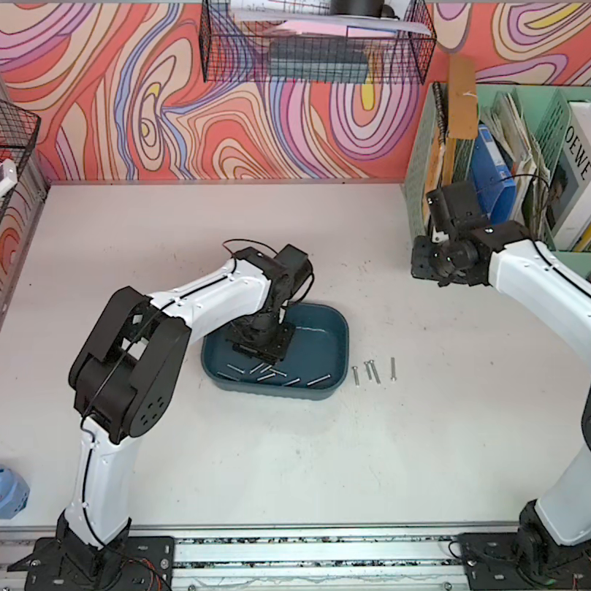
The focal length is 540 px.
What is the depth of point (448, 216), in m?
0.734
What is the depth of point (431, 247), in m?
0.832
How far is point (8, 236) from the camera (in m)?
1.132
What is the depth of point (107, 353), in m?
0.538
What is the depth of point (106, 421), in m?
0.554
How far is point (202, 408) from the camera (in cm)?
90.9
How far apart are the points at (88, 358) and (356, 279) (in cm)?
62.7
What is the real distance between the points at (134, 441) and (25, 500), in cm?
40.1
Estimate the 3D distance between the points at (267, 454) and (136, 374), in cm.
40.9
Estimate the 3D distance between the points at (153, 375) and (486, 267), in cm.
40.5
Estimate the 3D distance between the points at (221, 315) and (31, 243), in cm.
69.9
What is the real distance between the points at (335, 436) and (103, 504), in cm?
39.9
